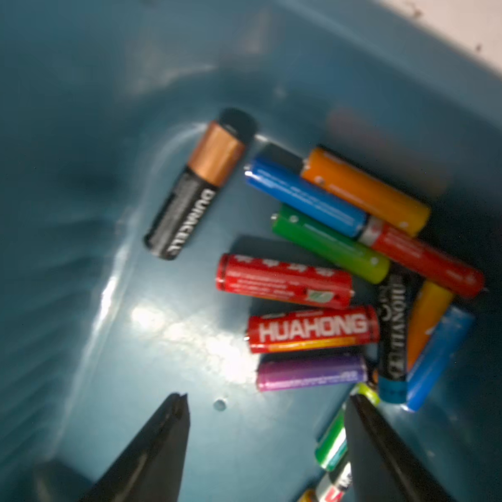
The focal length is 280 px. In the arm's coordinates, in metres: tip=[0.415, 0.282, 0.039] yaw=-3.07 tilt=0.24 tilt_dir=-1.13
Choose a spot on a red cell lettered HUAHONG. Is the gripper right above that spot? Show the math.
Red cell lettered HUAHONG: pixel (311, 328)
Spot straight below the gripper: (264, 374)
Offset right in the image ≈ 0.018 m
Offset up in the image ≈ 0.022 m
Image right, in the arm's axes = (cos(yaw), sin(yaw)) = (cos(-3.07), sin(-3.07)) = (-0.997, -0.072)
Image up, in the arm's axes = (-sin(yaw), cos(yaw)) = (0.072, -0.997)
Move = offset right × image right + offset up × image up = 0.018 × (-0.997, -0.072) + 0.022 × (0.072, -0.997) = (-0.016, -0.023) m
Target = tip + move = (0.415, 0.282) + (-0.016, -0.023) = (0.399, 0.259) m
Length of the move = √((-0.016)² + (-0.023)²) = 0.028 m
Lined up (within 0.02 m)? 0.028 ≥ 0.02, so no
